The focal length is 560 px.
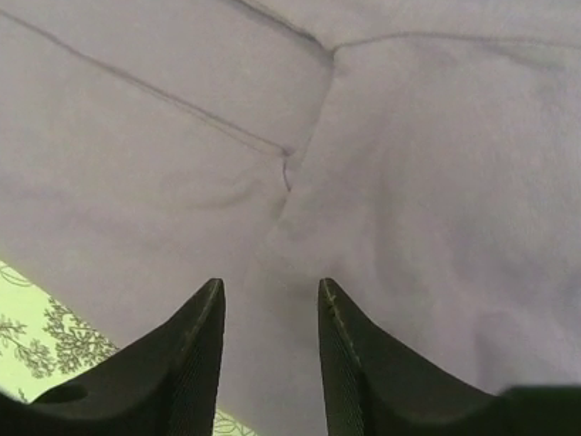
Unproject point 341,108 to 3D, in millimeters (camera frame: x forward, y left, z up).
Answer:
(192, -17, 37)

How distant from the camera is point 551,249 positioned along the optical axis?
0.580 ft

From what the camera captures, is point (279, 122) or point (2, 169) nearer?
point (279, 122)

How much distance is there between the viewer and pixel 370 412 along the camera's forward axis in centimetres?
7.1

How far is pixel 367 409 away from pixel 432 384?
14mm

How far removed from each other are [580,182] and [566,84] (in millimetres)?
30

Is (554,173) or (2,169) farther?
(2,169)

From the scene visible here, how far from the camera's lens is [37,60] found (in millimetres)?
231

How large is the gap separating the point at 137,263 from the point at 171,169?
42mm

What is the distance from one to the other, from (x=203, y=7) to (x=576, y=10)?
4.86 inches

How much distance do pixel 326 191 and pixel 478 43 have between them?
0.068 metres

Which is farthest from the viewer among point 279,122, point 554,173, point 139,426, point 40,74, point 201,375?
point 40,74

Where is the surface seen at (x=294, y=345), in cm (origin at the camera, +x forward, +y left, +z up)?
(20.8, -0.1, -4.8)

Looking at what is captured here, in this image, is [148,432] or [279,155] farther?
[279,155]

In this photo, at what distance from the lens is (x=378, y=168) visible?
191 mm

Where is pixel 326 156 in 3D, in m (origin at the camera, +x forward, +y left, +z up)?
(0.196, -0.012, 0.021)

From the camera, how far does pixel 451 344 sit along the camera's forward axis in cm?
19.1

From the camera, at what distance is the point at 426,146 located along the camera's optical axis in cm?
18.5

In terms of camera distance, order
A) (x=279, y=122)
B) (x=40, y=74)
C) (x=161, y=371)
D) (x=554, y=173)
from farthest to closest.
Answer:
(x=40, y=74) → (x=279, y=122) → (x=554, y=173) → (x=161, y=371)

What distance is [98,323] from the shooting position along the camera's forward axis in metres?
0.237

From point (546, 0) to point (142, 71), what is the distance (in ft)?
0.468

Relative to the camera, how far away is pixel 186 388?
90 millimetres

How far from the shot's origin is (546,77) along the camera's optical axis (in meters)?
0.171
